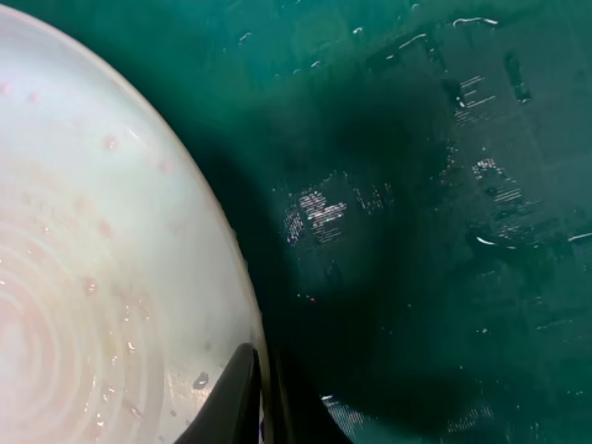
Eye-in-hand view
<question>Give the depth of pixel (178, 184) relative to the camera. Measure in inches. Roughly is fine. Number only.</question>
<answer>4</answer>
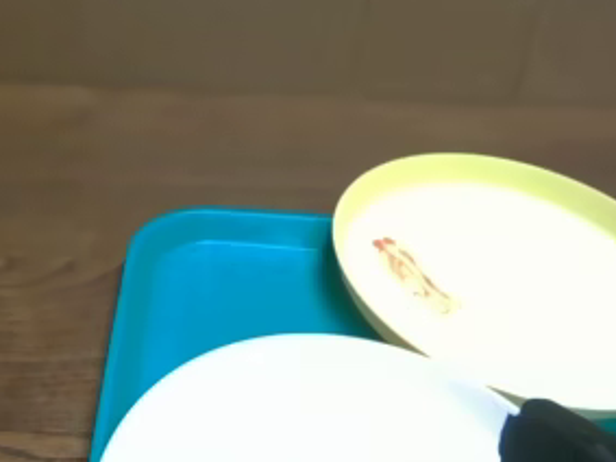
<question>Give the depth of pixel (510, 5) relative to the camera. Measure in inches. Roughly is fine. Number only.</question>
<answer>24</answer>
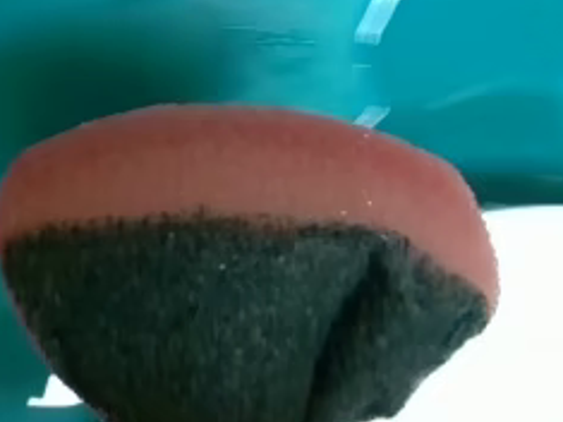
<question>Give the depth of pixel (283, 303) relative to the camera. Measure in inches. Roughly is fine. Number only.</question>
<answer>3</answer>
